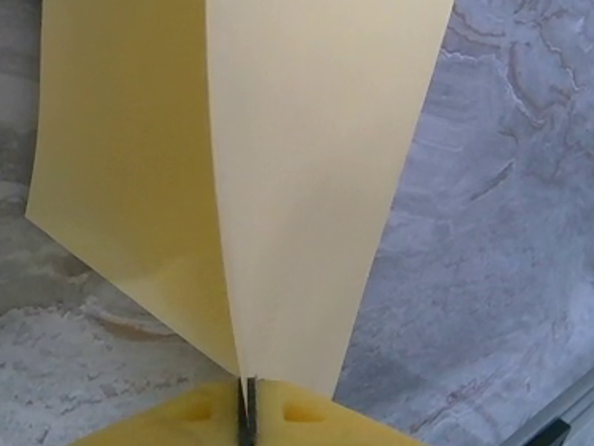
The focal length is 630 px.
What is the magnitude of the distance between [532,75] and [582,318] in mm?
259

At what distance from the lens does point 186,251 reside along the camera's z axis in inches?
3.29

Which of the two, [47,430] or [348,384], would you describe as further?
[348,384]

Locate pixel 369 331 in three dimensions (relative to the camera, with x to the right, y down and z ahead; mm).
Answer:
(22, 33, 197)

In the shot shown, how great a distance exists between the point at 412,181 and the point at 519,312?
160 millimetres

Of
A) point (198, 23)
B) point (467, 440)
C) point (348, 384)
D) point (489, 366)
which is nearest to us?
point (198, 23)

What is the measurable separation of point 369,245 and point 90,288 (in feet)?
0.221

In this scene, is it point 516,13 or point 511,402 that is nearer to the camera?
point 516,13

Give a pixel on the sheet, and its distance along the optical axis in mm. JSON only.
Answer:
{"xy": [308, 85], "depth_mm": 104}

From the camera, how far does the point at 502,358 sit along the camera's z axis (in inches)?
12.56

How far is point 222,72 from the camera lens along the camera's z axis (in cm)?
8.7

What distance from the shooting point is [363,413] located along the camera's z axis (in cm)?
22.3

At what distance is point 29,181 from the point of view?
8.9cm

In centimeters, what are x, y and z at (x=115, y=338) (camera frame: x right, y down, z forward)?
(-3.4, 2.2, 11.7)

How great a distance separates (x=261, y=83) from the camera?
0.094 metres

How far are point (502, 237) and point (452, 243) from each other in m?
0.040

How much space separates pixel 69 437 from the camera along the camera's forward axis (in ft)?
0.396

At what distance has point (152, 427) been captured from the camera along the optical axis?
74 mm
